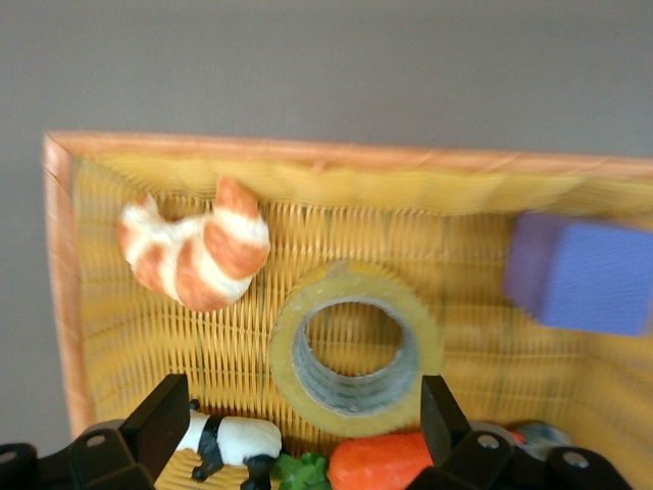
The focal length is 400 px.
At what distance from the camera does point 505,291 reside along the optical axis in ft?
0.917

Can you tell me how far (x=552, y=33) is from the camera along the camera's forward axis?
260mm

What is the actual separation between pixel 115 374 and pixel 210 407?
7.8 cm

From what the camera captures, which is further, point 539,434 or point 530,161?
point 539,434

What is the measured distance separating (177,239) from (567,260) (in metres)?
0.236

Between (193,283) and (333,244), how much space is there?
0.329ft

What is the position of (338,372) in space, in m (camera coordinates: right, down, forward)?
(0.007, 0.095, 0.306)

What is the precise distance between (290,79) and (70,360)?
0.237 metres

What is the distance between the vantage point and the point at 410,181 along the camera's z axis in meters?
0.237

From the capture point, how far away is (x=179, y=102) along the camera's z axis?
0.924 feet

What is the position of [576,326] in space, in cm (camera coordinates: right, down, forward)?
(14.2, 4.4, 22.5)

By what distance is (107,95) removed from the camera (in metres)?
0.284

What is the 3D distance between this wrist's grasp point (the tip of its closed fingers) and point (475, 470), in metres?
0.085

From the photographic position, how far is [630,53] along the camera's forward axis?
10.21 inches

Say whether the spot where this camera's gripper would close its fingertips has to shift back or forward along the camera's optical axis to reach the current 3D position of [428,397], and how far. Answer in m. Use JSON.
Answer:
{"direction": "back", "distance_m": 0.026}

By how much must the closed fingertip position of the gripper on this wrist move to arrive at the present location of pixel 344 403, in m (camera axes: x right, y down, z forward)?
(0.021, 0.046, 0.113)

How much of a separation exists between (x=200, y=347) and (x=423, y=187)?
0.208 metres

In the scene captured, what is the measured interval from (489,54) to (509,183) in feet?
0.324

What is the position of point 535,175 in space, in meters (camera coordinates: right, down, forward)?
(0.115, -0.041, 0.220)

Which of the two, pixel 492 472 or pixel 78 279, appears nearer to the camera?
pixel 492 472

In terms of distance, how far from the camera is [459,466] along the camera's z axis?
0.093 m

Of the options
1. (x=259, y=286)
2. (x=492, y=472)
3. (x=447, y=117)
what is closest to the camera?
(x=492, y=472)

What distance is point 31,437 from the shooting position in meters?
0.338

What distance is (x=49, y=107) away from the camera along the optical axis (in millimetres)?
288

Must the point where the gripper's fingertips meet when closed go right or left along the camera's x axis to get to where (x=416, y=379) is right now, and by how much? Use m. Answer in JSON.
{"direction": "right", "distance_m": 0.068}

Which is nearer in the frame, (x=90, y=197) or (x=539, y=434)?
(x=90, y=197)

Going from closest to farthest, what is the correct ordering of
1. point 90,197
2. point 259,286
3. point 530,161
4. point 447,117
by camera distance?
1. point 530,161
2. point 90,197
3. point 447,117
4. point 259,286
